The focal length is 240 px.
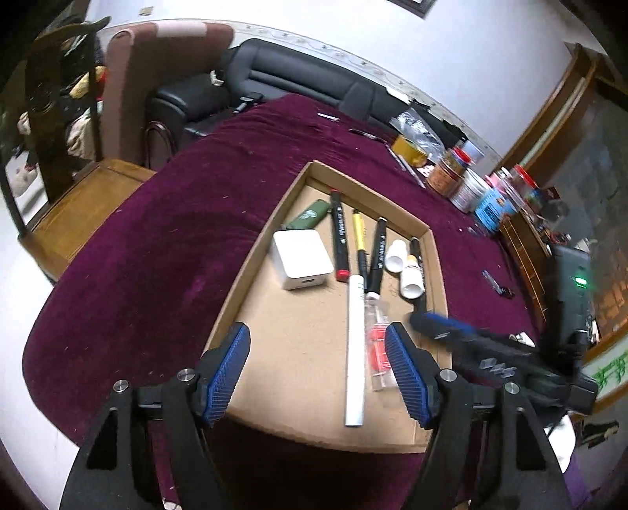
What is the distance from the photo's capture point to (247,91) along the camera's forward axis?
1119 millimetres

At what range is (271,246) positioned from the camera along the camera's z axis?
0.214 metres

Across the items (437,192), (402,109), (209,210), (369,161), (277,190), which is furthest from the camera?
(402,109)

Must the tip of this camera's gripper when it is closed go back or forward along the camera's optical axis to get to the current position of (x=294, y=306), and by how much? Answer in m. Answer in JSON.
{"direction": "forward", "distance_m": 0.072}

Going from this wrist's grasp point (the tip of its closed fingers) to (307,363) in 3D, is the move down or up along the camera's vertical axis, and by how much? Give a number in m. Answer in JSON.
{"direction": "down", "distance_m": 0.043}

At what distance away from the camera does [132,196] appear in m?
0.188

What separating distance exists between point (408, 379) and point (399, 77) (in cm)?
182.9

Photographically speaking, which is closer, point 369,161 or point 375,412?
point 375,412

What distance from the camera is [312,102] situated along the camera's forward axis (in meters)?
0.595

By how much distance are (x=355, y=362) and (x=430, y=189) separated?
0.517 meters

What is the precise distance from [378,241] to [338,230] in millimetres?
56

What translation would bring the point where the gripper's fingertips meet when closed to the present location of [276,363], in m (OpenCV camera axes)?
(-0.028, 0.039, 0.037)

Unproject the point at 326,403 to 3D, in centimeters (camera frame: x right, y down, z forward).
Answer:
(0.9, 10.6, 16.2)

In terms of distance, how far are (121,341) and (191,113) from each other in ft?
3.904

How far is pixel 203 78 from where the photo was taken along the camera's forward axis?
0.987m

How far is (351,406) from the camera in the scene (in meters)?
0.164

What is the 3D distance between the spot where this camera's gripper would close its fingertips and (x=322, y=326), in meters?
0.074

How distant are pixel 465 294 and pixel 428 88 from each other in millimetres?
1654

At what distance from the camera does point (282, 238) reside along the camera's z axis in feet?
0.675

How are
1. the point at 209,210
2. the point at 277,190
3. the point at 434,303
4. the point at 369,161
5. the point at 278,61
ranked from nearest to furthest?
1. the point at 209,210
2. the point at 434,303
3. the point at 277,190
4. the point at 369,161
5. the point at 278,61

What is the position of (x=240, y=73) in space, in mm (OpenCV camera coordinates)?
(-454, -1166, 1069)

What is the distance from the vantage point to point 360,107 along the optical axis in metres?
1.217

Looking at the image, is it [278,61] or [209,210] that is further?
[278,61]

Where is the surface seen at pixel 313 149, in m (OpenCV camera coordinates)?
(-0.003, -0.204, 0.392)

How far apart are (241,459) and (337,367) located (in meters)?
0.107

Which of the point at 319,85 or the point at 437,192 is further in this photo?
the point at 319,85

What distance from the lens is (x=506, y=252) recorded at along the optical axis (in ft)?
1.799
